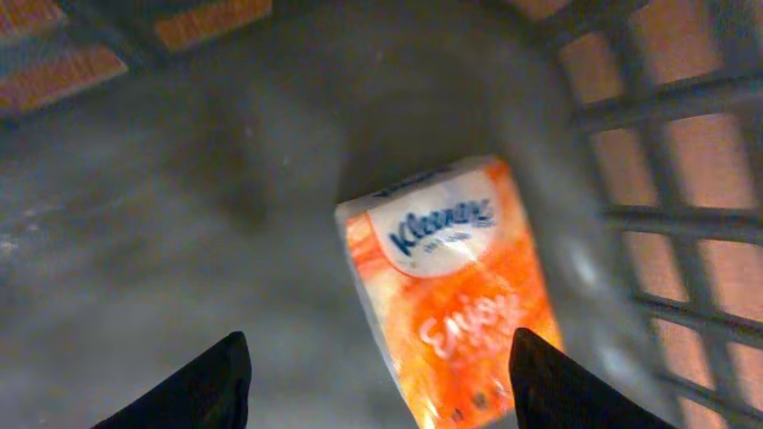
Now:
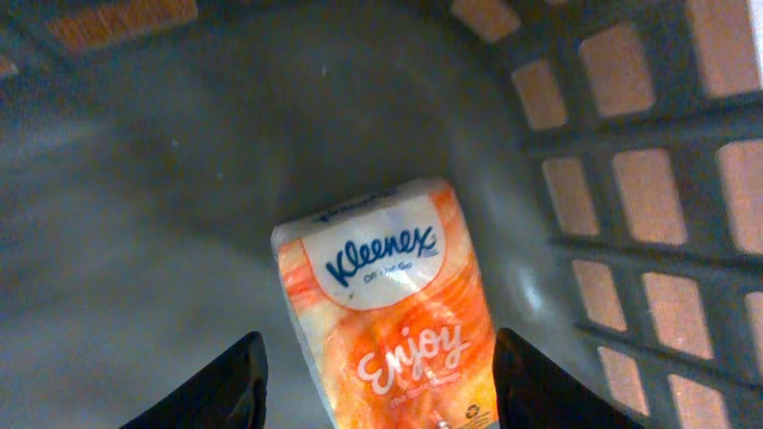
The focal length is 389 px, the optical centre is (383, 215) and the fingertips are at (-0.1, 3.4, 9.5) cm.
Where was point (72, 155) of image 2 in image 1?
[159, 146]
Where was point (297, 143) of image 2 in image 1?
[355, 127]
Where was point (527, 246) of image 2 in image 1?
[577, 219]
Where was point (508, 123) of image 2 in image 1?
[556, 100]
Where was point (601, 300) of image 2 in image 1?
[656, 270]
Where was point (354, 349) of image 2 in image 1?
[416, 314]
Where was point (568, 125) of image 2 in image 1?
[619, 96]
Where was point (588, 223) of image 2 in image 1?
[640, 193]
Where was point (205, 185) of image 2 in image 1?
[274, 169]
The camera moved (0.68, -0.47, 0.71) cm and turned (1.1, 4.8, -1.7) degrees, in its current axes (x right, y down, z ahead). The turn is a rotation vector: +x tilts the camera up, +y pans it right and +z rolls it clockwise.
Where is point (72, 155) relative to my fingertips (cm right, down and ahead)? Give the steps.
Same point in image 1: (159, 146)
Lens distortion: small
Without the rotation = (159, 146) rotated by (-1.1, -4.8, 1.7) degrees = (116, 143)
Parallax in x = 116 - 72 = 44 px
Pixels from centre = 116 - 383 = -267 px
Depth = (focal length * move right - pixels from centre * move ahead) / parallax = (389 * 0.68 - (-267) * 0.71) / 44 = (264.52 - (-189.57)) / 44 = 454.09 / 44 = 10.3 cm
Right of the camera: about -8.4 cm
Down from the camera: about -1.6 cm
Offset = (right, down, depth) - fingertips = (-8.4, -1.6, 10.3) - (-0.1, 3.4, 9.5) = (-8.3, -5.0, 0.8) cm
Between the fingers? no
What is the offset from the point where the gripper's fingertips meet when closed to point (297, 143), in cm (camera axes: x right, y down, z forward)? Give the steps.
Same point in image 1: (355, 127)
Lens distortion: small
Without the rotation = (355, 127) rotated by (-1.1, -4.8, 1.7) degrees = (325, 133)
Parallax in x = 325 - 297 = 28 px
Pixels from centre = 325 - 383 = -58 px
Depth = (focal length * move right - pixels from centre * move ahead) / parallax = (389 * 0.68 - (-58) * 0.71) / 28 = (264.52 - (-41.18)) / 28 = 305.7 / 28 = 10.9 cm
Right of the camera = (x - centre x) * depth / focal length = (297 - 383) * 10.9 / 389 = -2.4 cm
Down from the camera = (y - centre y) * depth / focal length = (143 - 215) * 10.9 / 389 = -2.0 cm
Offset = (right, down, depth) - fingertips = (-2.4, -2.0, 10.9) - (-0.1, 3.4, 9.5) = (-2.3, -5.4, 1.4) cm
Between the fingers? no
